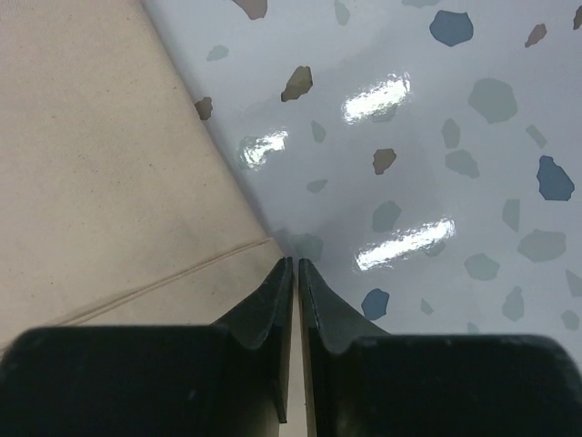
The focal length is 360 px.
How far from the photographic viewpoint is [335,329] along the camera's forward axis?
77 mm

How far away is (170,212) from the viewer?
0.488 ft

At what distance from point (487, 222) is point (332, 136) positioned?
0.075 m

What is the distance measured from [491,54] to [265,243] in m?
0.113

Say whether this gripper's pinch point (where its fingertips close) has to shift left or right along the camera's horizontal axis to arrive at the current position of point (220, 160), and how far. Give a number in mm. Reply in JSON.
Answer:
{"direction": "left", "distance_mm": 30}

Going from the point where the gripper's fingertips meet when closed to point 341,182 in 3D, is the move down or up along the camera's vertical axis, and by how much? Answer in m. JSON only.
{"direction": "up", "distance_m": 0.035}

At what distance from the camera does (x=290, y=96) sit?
13.8cm

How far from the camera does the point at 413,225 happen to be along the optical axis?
5.92 inches

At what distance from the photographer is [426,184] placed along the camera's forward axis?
0.146 meters

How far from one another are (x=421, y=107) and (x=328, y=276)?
7.8 centimetres

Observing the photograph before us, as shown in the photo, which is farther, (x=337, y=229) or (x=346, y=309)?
(x=337, y=229)

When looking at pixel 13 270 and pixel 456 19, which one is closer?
pixel 456 19

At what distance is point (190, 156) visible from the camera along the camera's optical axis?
0.143m

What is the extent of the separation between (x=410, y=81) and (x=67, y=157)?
0.139 m

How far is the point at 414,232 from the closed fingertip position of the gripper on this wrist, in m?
0.052

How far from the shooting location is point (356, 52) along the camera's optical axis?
0.133m

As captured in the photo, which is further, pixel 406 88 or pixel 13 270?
pixel 13 270

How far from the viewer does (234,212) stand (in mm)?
149

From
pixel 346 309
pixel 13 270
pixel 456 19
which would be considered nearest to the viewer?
pixel 346 309

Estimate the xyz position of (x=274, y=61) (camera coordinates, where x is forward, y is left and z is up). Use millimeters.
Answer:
(134, 9, 61)

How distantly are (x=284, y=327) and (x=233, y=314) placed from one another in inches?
0.62

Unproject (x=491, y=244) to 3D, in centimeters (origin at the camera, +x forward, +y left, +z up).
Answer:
(15.2, -8.3, -0.9)

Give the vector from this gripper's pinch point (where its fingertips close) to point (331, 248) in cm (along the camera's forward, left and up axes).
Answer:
(0.4, -1.6, 0.7)

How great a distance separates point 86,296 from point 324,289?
0.380 ft

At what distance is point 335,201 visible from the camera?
148 millimetres

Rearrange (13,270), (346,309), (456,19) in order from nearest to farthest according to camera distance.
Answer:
(346,309), (456,19), (13,270)

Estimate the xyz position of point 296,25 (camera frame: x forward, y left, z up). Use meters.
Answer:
(0.131, 0.001, 0.073)
